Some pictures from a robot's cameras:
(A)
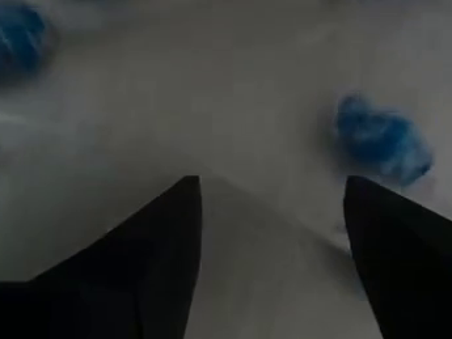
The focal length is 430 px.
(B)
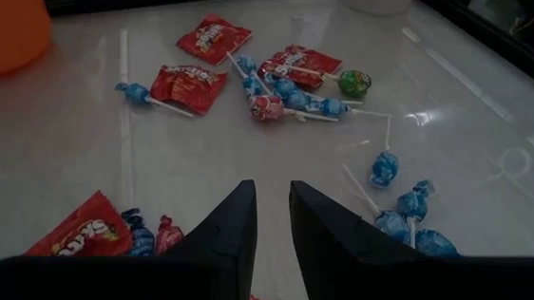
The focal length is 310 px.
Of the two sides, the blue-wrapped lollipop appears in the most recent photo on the right.
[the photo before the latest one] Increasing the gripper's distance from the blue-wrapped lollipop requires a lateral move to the left.
